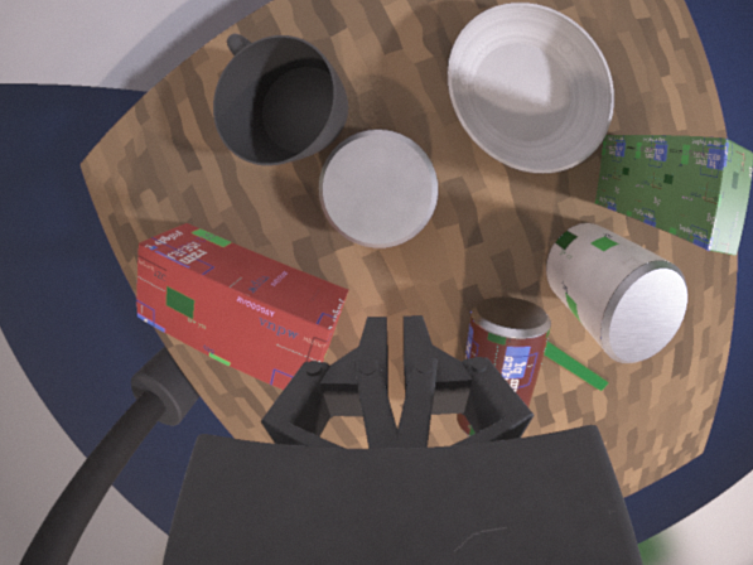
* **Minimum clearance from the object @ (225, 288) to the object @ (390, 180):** 51 millimetres
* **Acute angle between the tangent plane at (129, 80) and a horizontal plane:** 90 degrees
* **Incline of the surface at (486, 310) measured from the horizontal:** 90 degrees
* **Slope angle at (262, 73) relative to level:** 84 degrees
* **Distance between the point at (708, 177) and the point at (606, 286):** 92 millimetres
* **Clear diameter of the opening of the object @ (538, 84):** 124 millimetres
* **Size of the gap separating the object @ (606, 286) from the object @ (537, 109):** 55 millimetres
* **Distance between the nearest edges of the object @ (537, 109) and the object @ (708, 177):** 17 millimetres
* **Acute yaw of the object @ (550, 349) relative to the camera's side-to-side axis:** 32 degrees
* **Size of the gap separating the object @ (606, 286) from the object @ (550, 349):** 45 millimetres
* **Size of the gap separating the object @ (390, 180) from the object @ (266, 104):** 6 millimetres
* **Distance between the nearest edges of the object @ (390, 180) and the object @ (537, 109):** 32 millimetres
